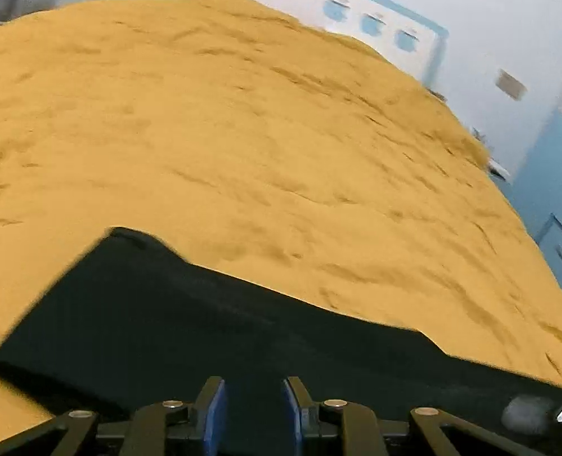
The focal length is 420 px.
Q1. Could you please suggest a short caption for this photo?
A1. A gripper reaches towards a piece of black fabric spread over yellow bedding.

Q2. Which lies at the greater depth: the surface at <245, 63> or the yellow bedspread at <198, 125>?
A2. surface at <245, 63>

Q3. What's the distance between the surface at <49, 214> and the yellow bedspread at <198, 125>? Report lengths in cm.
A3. 35.5

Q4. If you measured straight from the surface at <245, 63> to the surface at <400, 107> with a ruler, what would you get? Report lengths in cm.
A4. 51.4

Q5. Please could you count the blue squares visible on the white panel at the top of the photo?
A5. Three blue squares

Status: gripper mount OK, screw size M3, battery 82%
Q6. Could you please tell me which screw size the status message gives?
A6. M3

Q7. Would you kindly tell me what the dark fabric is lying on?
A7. The dark fabric is lying on a wrinkled yellow cover.

